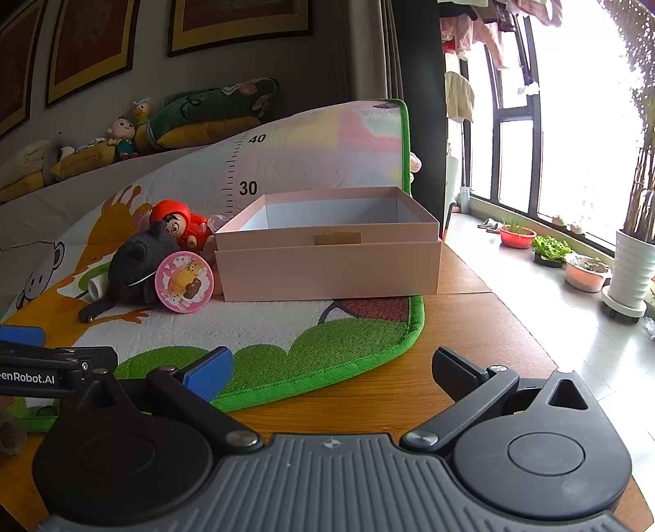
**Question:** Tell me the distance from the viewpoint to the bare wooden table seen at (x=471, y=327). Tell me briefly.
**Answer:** About 22.7 cm.

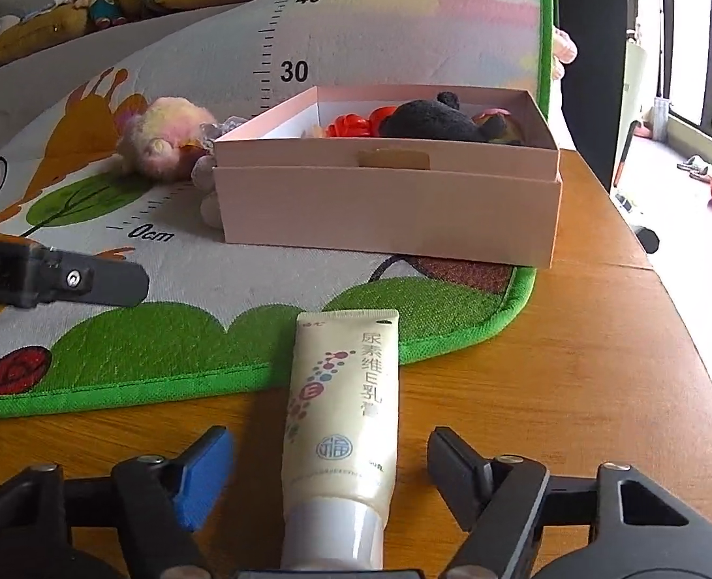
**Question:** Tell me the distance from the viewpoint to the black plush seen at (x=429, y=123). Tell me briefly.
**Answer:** About 30.6 cm.

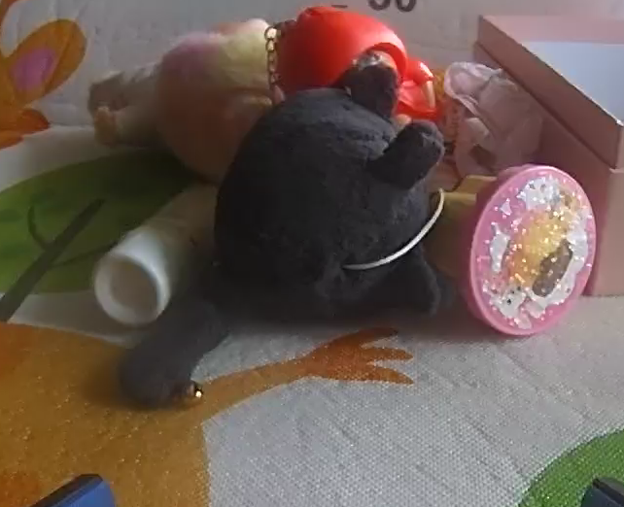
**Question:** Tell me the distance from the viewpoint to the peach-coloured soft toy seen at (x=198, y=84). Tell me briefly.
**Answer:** About 31.4 cm.

